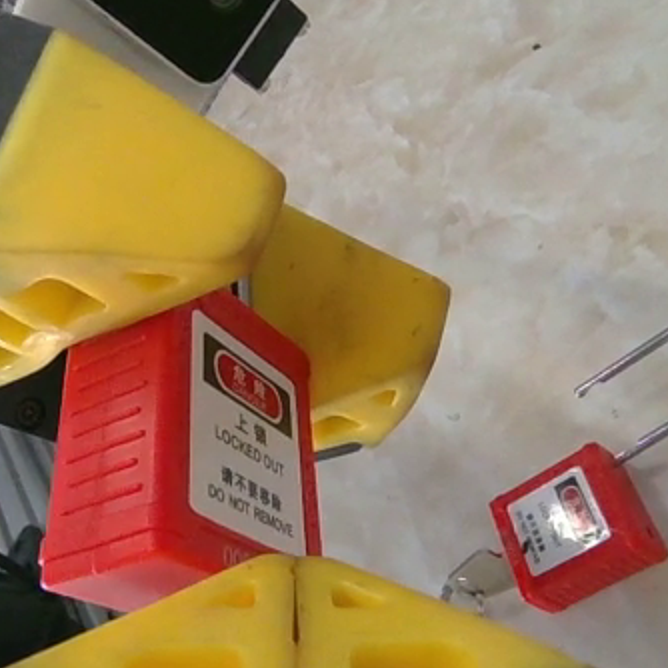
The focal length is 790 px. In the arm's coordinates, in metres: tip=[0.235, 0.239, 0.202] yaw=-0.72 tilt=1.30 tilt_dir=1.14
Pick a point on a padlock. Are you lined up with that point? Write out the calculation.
Padlock: at (577, 531)
Spot straight below the gripper: (291, 597)
Gap right in the image: about -0.040 m, ignoring height (the point only appears right of the landing spot because of the viewpoint)
Gap up in the image: about 0.077 m
Image right, in the arm's axes = (cos(yaw), sin(yaw)) = (cos(-0.72), sin(-0.72)) = (0.752, -0.659)
Image up, in the arm's axes = (-sin(yaw), cos(yaw)) = (0.659, 0.752)
Move = gap right * image right + gap up * image up = -0.040 * (0.752, -0.659) + 0.077 * (0.659, 0.752) = (0.021, 0.084) m
New position = tip + move = (0.235, 0.239) + (0.021, 0.084) = (0.256, 0.323) m
Length of the move = sqrt(0.021^2 + 0.084^2) = 0.087 m
Lined up (within 0.02 m)? 0.087 >= 0.02, so no
